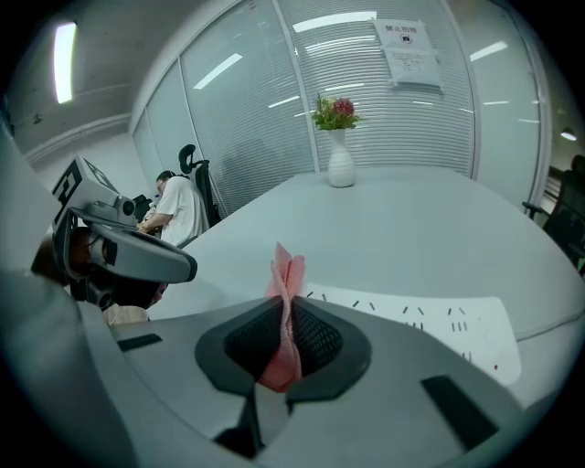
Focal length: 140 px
**Question:** What's the camera depth reading for the surface at (x=208, y=251)?
**Answer:** Approximately 284 mm.

**Question:** Camera-to-surface at (x=228, y=210) range?
**Answer:** Maybe 1556 mm.

**Question:** The surface at (x=256, y=185) further away than the surface at (x=340, y=207)?
**Answer:** yes

